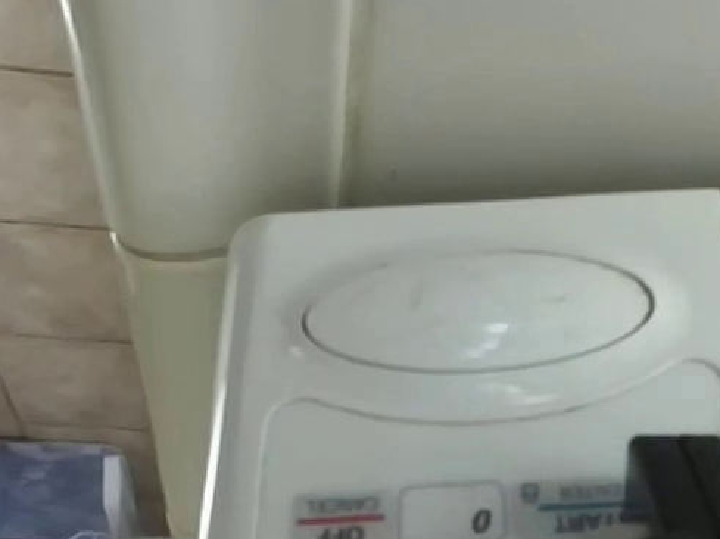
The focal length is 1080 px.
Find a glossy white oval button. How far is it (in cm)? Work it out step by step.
Position in the image: (492, 311)
Endpoints: (305, 324), (651, 301)
Span in pixels = √((651 − 305)² + (324 − 301)²) = 347 px
Real span ≈ 6.4 cm
Depth = focal length × real span ÷ span in pixels = 1080 × 6.4 ÷ 347 = 19.9 cm
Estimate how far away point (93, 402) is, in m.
2.023
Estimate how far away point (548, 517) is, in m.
0.178
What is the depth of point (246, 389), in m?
0.196
